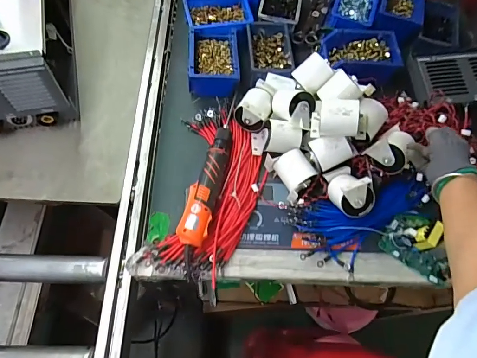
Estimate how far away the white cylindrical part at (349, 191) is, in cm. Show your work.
Edges: (327, 192), (375, 192)
Actual span ~ 8.5 cm
Span in the image = 375 - 327 = 48 px
Focal length ~ 350 px
Distance from the camera = focal length * actual span / span in the image = 350 * 8.5 / 48 = 62.0 cm
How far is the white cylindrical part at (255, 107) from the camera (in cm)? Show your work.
Edges: (266, 91), (243, 128)
Actual span ~ 8.6 cm
Span in the image = sqrt((266 - 243)**2 + (128 - 91)**2) = 44 px
Distance from the camera = focal length * actual span / span in the image = 350 * 8.6 / 44 = 68.4 cm
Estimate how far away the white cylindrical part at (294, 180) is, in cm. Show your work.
Edges: (267, 154), (297, 200)
Actual span ~ 10.2 cm
Span in the image = sqrt((297 - 267)**2 + (200 - 154)**2) = 55 px
Distance from the camera = focal length * actual span / span in the image = 350 * 10.2 / 55 = 64.9 cm
